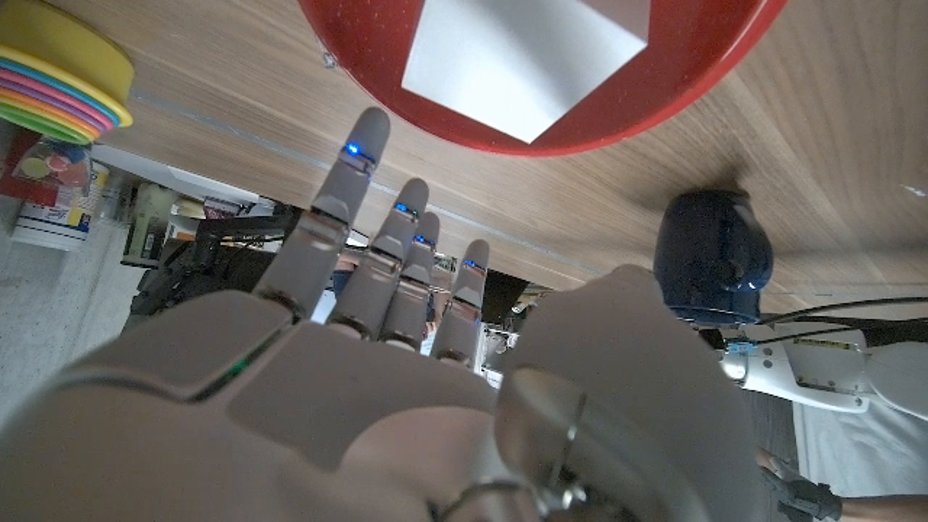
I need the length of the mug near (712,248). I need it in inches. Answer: 4.7
